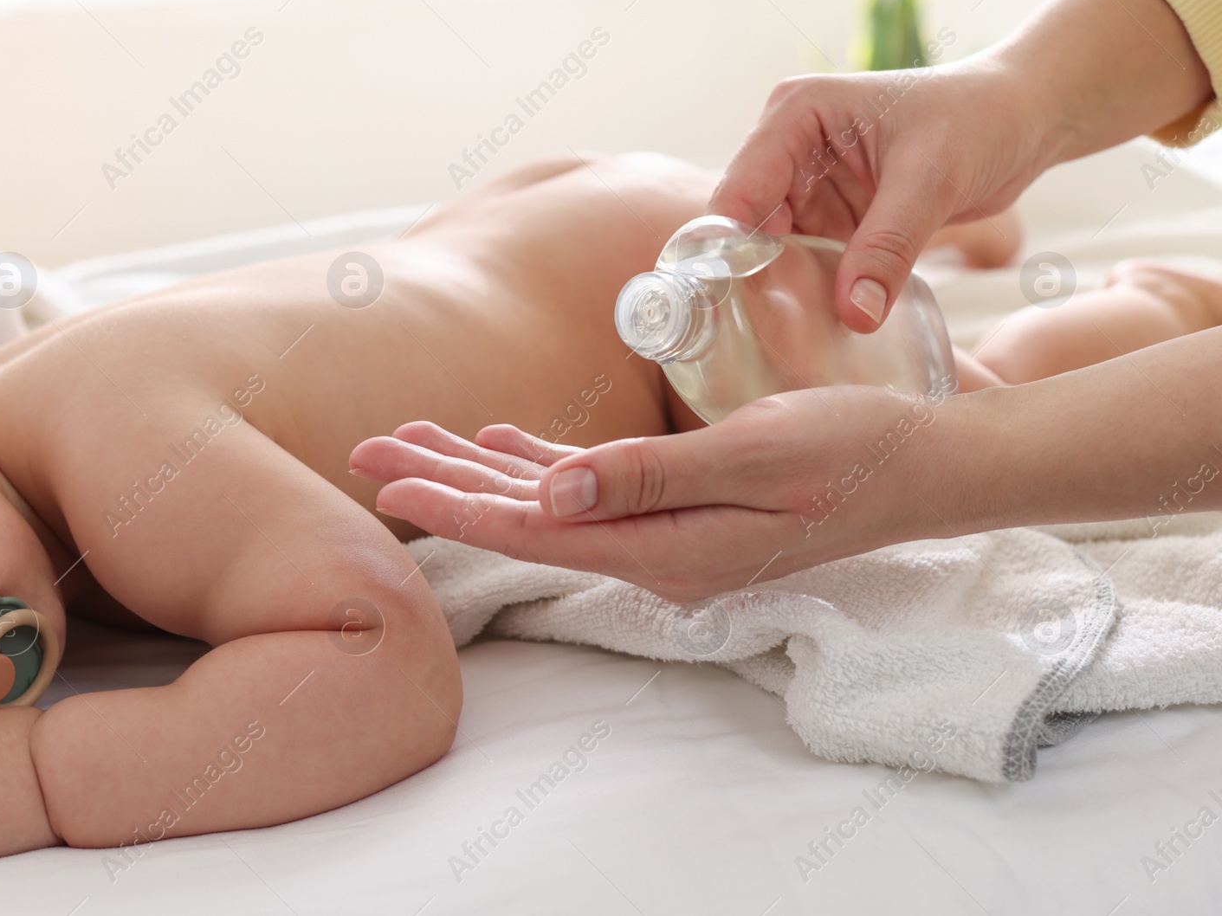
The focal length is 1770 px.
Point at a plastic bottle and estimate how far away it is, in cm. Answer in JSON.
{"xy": [771, 322], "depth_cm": 52.4}
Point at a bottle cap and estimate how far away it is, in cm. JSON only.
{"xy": [660, 313], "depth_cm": 47.7}
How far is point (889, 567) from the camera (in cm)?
53.8
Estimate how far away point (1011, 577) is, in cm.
54.7
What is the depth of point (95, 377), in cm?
55.0
